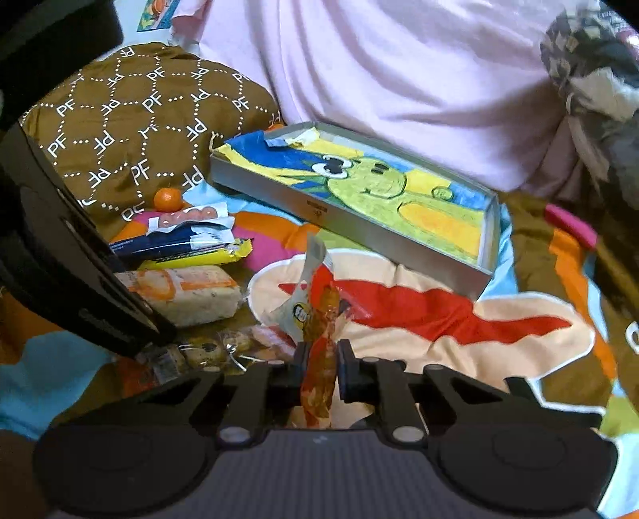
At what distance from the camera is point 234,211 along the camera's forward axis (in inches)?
13.29

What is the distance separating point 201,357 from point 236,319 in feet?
0.19

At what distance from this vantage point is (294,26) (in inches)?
16.87

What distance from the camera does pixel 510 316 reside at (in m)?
0.24

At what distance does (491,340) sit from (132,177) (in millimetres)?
420

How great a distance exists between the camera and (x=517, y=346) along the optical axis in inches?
7.89

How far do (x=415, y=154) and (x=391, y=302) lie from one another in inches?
12.86

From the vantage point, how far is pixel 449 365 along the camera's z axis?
0.21m

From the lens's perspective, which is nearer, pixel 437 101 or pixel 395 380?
pixel 395 380

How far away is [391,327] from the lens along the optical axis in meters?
0.24

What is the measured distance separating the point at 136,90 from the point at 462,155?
0.55 m

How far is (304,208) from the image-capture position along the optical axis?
302mm

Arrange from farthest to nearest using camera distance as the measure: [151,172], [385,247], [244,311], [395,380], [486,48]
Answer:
[486,48]
[151,172]
[385,247]
[244,311]
[395,380]

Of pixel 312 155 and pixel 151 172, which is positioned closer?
pixel 151 172

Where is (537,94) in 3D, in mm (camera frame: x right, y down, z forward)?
(412, -350, 371)

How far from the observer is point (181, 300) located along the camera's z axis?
0.17 metres

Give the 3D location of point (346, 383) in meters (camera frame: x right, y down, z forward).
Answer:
(0.008, 0.036, 0.095)

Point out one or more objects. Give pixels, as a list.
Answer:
- red-orange spicy strip packet (319, 370)
